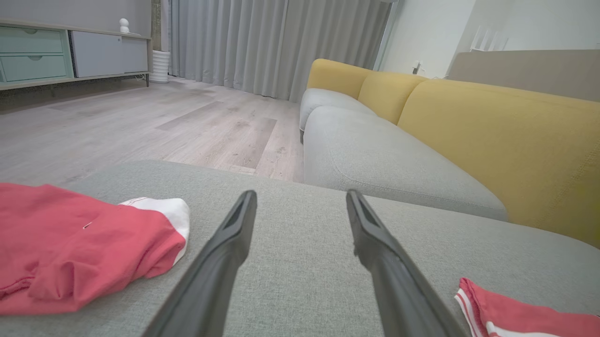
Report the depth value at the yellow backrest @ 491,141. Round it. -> Approx. 3 feet.
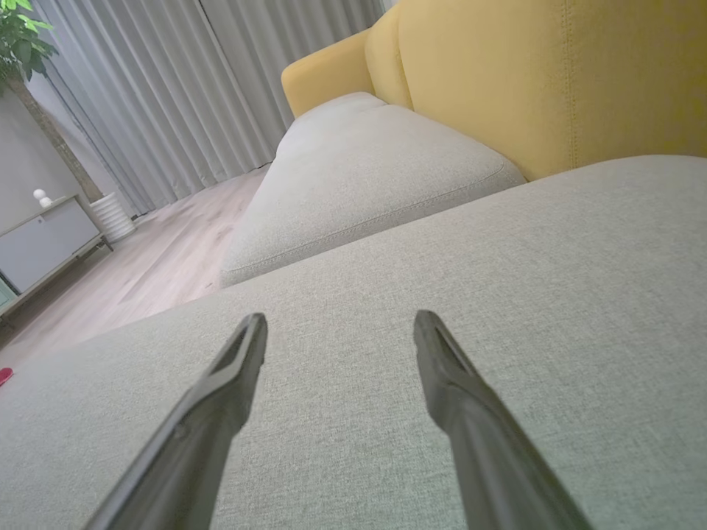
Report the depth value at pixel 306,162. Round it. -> Approx. 3 feet.
